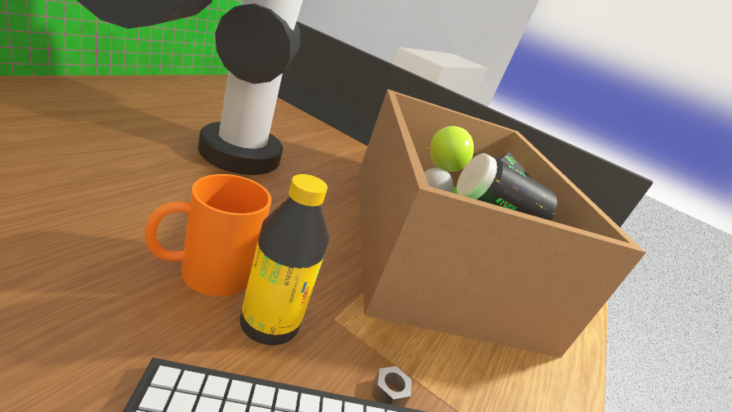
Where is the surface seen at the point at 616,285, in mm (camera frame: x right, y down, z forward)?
(279, 89, 454)

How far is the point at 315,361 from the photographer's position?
390mm

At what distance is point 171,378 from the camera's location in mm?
314

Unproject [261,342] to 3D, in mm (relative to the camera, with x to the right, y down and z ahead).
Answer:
(-100, 129, 387)

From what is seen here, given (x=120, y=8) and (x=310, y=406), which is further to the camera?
(x=120, y=8)

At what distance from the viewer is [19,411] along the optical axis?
27.9 cm

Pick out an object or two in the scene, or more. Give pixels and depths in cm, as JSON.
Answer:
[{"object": "jar", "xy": [506, 187], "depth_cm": 48.4}, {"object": "nut", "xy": [395, 381], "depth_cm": 39.1}, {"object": "bottle", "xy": [286, 264], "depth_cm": 34.2}, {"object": "mug", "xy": [216, 233], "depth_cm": 38.1}]

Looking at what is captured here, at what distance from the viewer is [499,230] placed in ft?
1.351

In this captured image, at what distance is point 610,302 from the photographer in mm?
2017

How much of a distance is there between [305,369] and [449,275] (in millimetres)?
176

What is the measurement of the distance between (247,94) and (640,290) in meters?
2.422

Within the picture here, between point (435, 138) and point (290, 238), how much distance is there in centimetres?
39.5

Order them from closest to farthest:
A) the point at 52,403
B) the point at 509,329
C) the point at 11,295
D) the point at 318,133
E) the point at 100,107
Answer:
the point at 52,403 < the point at 11,295 < the point at 509,329 < the point at 100,107 < the point at 318,133

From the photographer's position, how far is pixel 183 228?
0.493 metres

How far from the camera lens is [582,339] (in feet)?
1.831

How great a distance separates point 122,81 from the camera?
0.811 m

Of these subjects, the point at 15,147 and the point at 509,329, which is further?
the point at 15,147

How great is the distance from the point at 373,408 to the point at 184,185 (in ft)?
1.304
